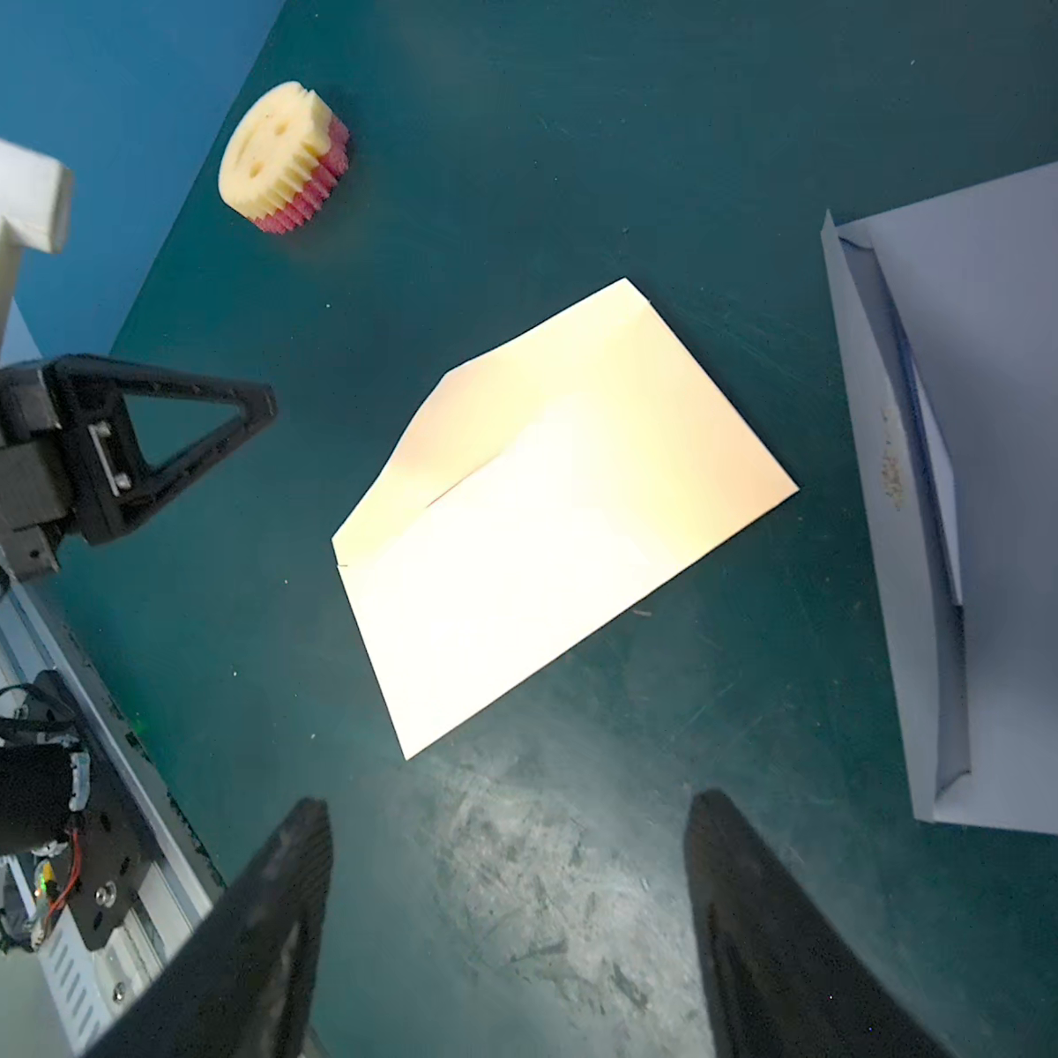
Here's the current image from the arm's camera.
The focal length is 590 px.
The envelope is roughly 222 mm across.
